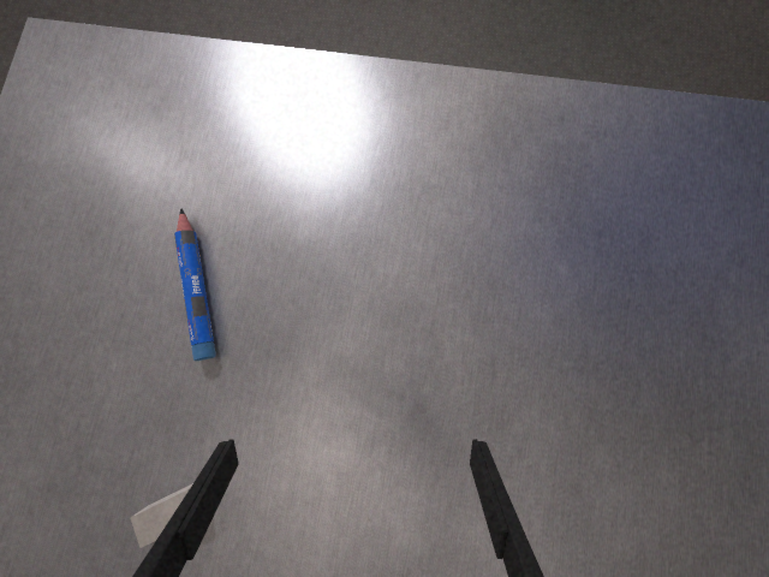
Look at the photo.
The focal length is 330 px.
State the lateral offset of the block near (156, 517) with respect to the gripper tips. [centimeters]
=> left by 13.2
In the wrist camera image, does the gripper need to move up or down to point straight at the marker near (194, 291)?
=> up
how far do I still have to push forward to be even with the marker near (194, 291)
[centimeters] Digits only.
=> 12.5
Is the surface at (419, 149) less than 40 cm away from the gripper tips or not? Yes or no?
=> Yes.
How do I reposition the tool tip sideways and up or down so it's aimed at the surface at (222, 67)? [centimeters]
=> left by 11.9; up by 16.7
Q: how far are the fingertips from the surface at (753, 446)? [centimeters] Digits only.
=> 26.4
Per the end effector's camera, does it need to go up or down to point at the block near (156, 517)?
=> down
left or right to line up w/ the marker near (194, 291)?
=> left
